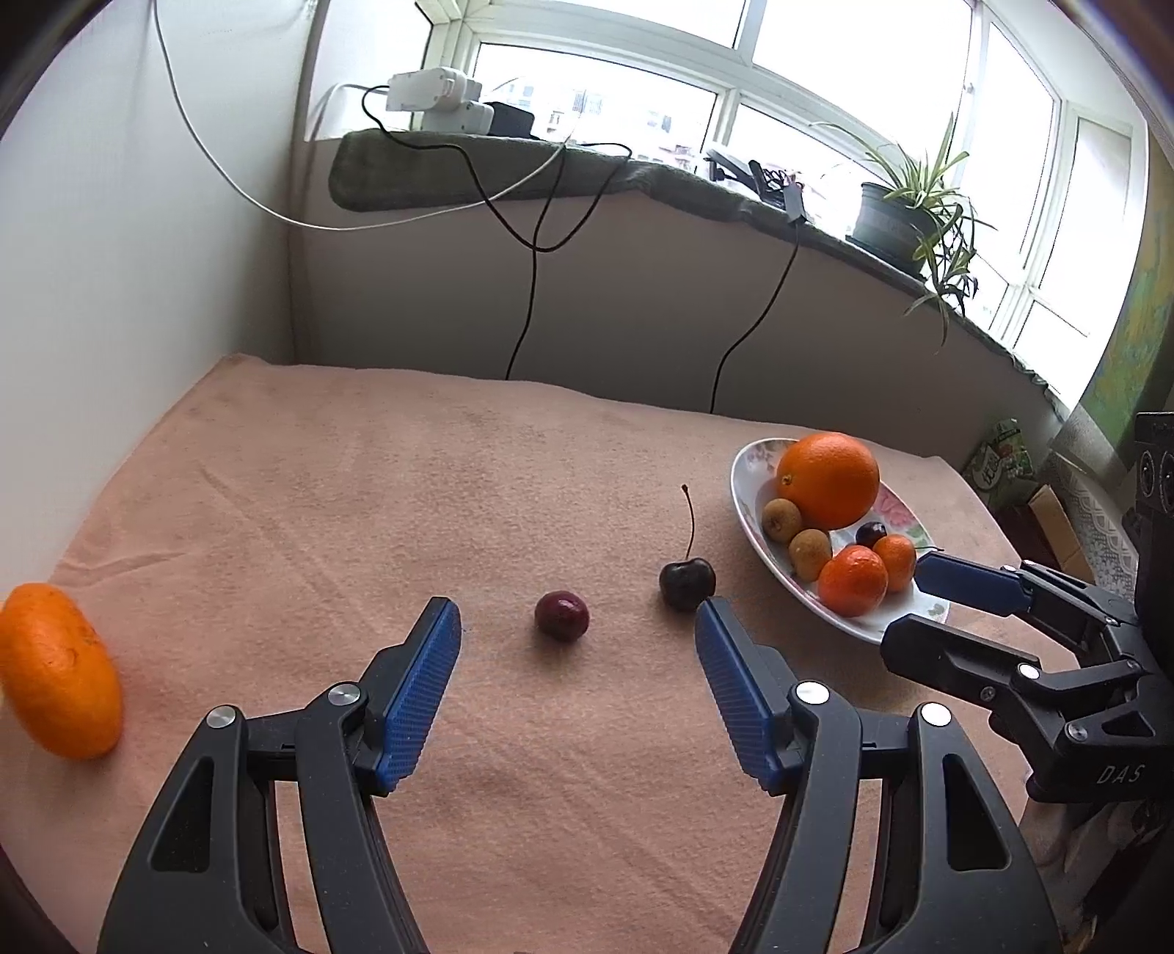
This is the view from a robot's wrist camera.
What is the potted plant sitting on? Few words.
The windowsill ledge

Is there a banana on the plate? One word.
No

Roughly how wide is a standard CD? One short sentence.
A standard CD is about 12 cm across.

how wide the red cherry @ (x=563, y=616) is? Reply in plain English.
I'd estimate 24 mm.

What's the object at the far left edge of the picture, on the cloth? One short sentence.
It's an orange citrus fruit.

